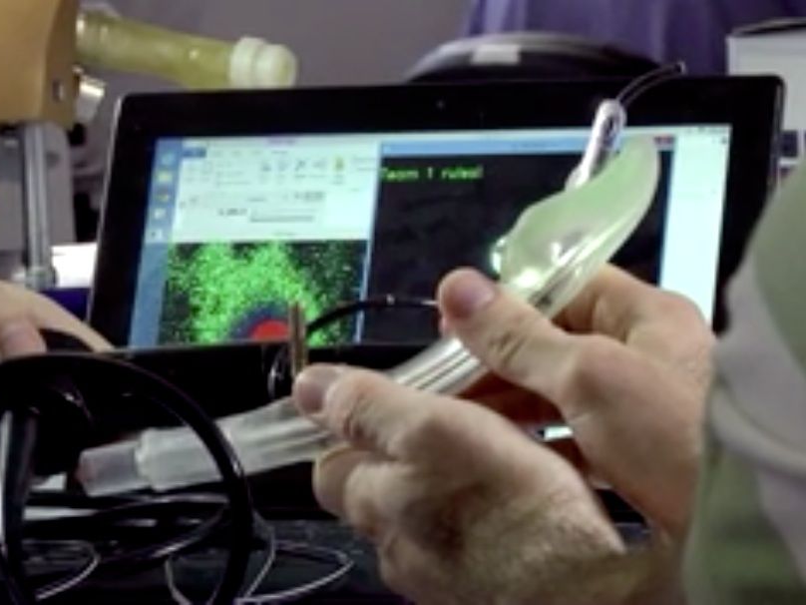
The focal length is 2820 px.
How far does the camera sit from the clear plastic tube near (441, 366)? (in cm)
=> About 88.8 centimeters
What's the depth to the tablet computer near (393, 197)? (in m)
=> About 1.188 meters
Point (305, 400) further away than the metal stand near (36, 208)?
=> No
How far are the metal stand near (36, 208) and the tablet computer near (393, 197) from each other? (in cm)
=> About 34.9 centimeters
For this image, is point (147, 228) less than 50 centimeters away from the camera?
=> No
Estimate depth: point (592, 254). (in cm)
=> About 87.8 centimeters
